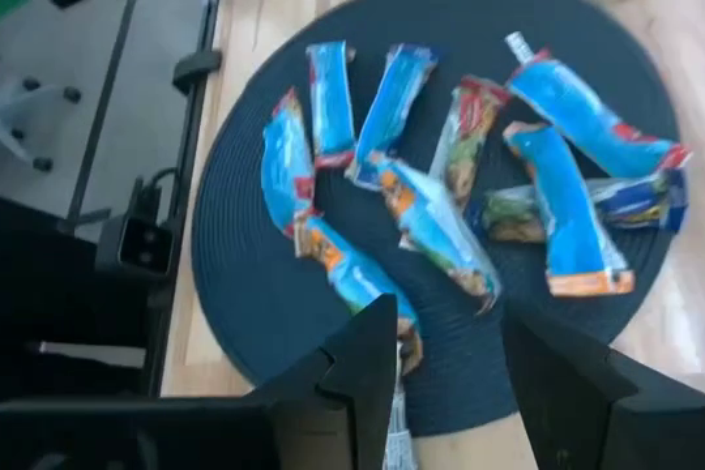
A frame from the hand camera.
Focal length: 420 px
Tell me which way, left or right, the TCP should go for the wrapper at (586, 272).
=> right
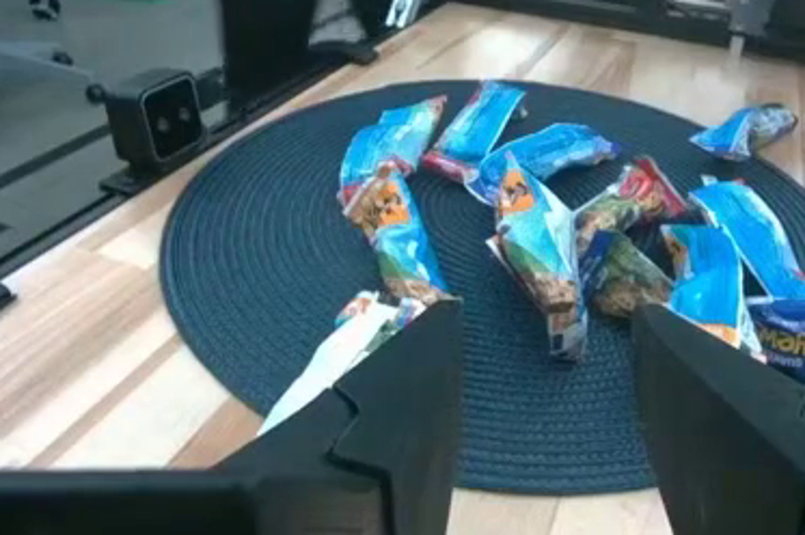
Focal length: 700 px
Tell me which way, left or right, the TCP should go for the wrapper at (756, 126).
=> right
